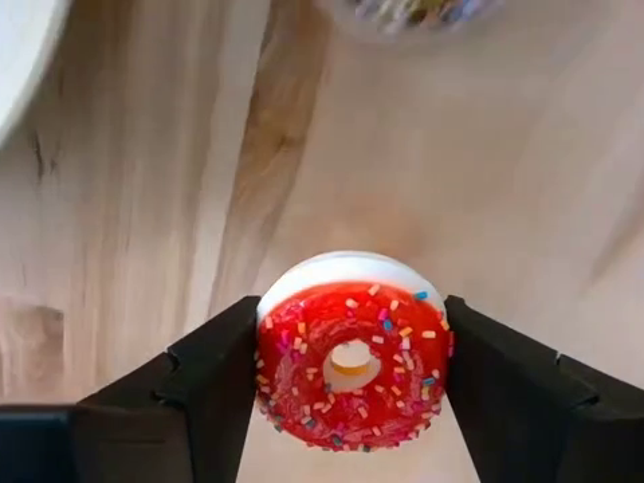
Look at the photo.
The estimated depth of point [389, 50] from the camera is 10.7 centimeters.
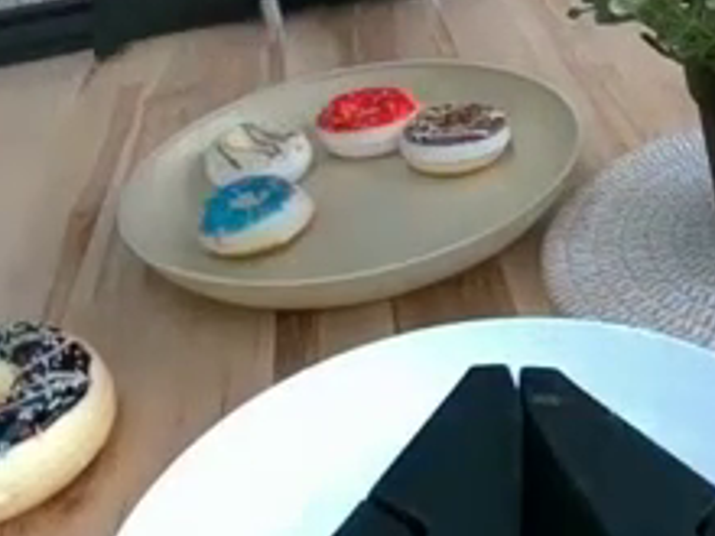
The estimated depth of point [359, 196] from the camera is 46.6 centimeters.
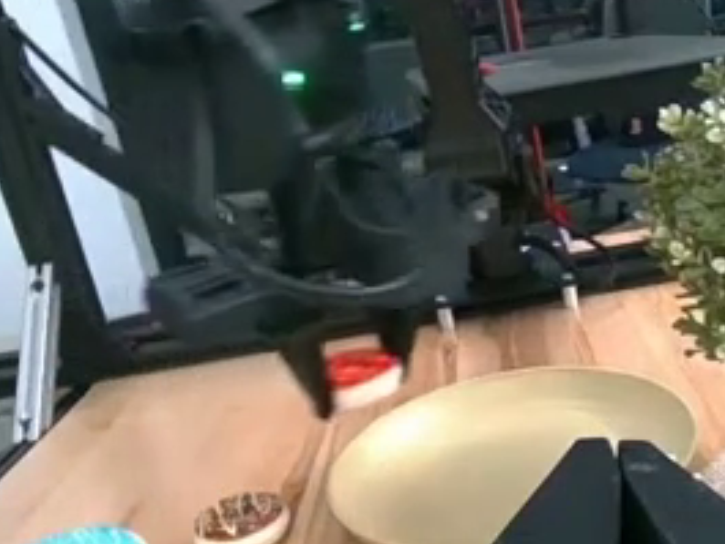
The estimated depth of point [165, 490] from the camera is 58.5 centimeters.
